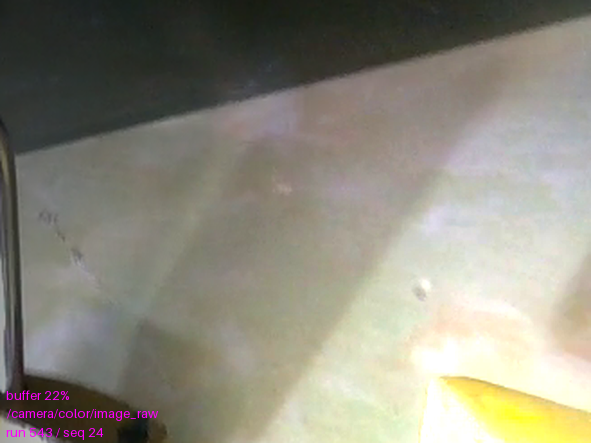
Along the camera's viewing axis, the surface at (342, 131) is one hundred fourteen millimetres out.
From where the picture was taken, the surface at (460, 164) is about one hundred eight millimetres away.
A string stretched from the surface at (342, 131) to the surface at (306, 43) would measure twenty-two millimetres.
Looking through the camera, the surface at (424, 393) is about one hundred eight millimetres away.
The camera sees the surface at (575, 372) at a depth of one hundred two millimetres.
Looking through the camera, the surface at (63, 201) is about one hundred thirty-three millimetres away.
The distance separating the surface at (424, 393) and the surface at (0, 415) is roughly sixty-three millimetres.
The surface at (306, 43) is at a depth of ninety-five millimetres.
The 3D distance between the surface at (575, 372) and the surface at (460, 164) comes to thirty-two millimetres.
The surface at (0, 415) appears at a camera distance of one hundred five millimetres.
